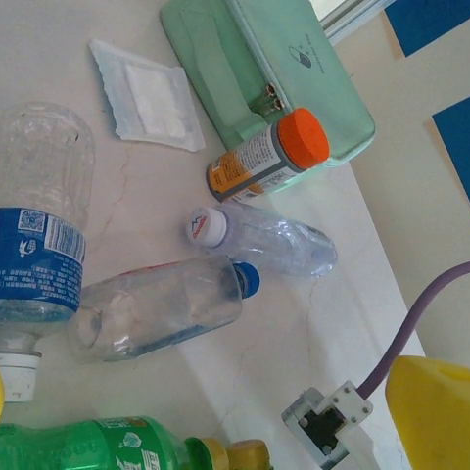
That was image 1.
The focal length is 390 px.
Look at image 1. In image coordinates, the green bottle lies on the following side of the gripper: left.
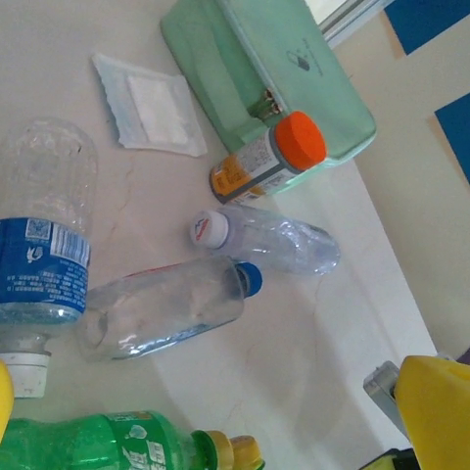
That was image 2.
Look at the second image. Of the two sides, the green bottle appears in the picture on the left.
